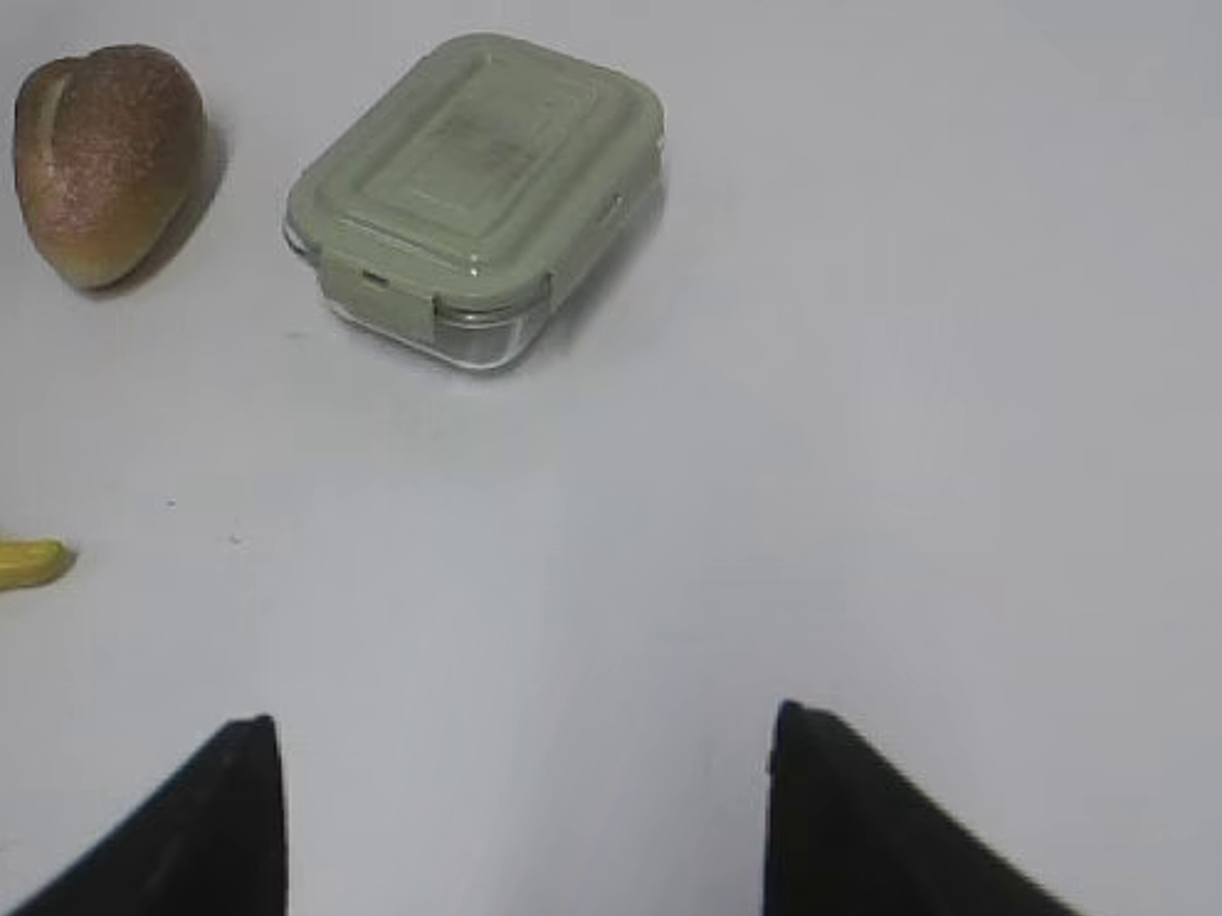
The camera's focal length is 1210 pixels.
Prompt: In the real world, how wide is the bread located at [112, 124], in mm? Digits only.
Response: 67

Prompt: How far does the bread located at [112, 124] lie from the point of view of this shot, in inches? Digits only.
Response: 17.8

